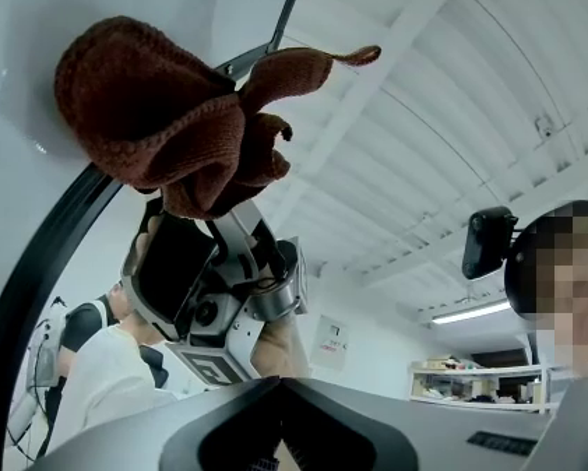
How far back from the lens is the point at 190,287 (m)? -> About 0.159 metres from the camera.
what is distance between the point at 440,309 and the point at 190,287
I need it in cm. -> 403.3 centimetres
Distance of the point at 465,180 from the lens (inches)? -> I'd say 53.5 inches.
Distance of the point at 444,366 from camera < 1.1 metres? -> nope
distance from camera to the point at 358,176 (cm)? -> Looks like 168.9 centimetres.
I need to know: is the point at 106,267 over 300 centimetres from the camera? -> nope
